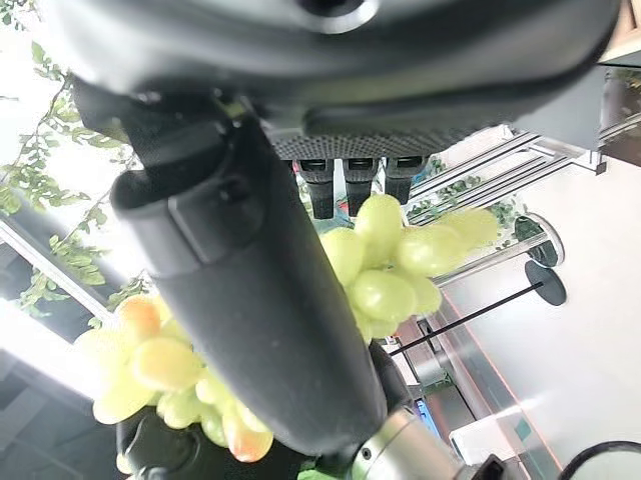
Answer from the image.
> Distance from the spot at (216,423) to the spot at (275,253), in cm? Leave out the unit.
15.5
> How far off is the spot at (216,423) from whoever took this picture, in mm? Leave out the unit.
174
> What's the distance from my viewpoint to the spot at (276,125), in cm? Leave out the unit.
6.1
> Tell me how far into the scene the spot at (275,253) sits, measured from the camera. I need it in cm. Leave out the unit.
6.5
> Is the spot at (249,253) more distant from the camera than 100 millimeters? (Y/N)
N
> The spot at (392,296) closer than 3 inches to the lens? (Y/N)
N
